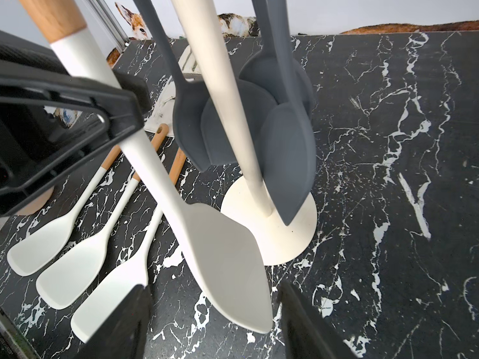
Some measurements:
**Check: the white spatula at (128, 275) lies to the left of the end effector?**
yes

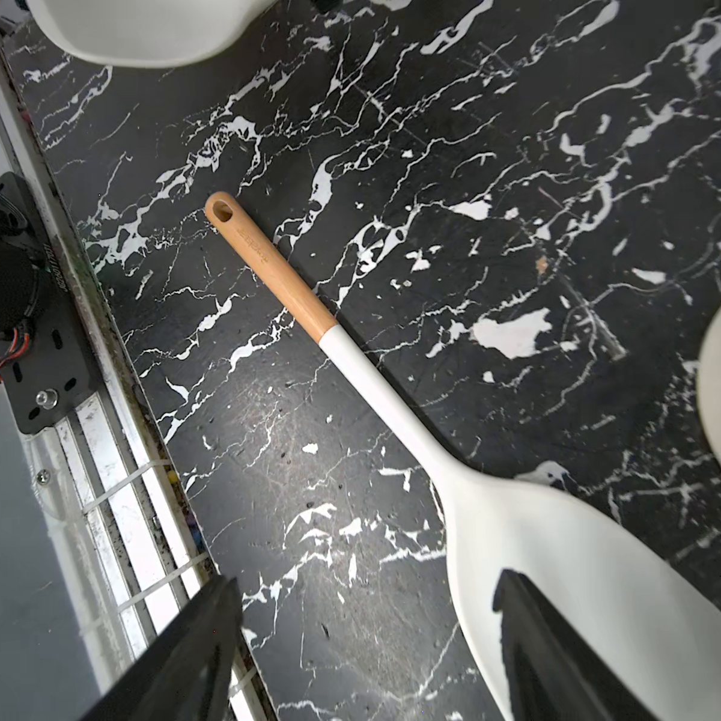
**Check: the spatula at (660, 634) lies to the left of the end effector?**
no

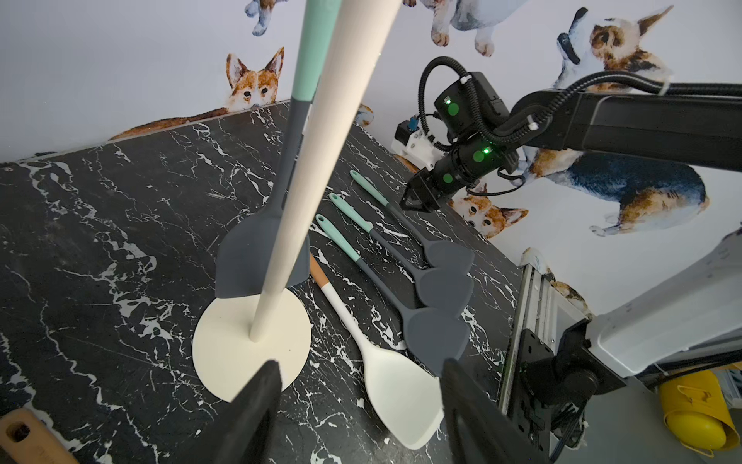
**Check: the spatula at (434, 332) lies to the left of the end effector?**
no

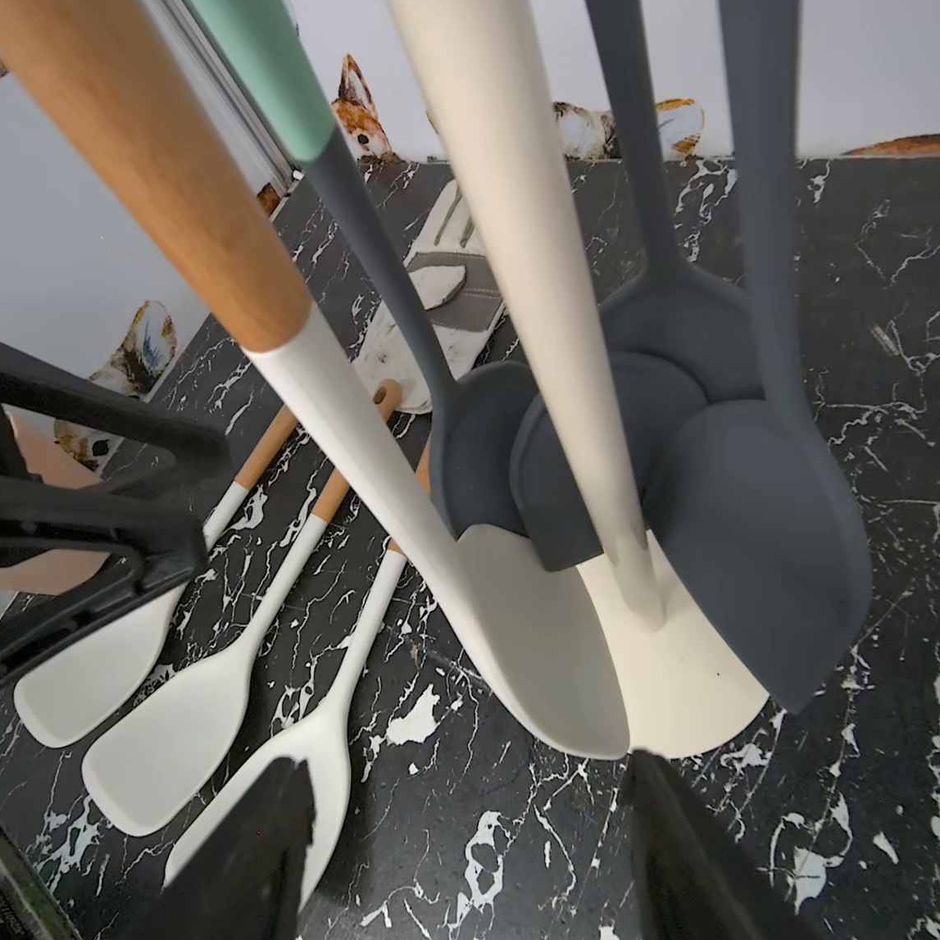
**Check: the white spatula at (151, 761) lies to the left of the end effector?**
yes

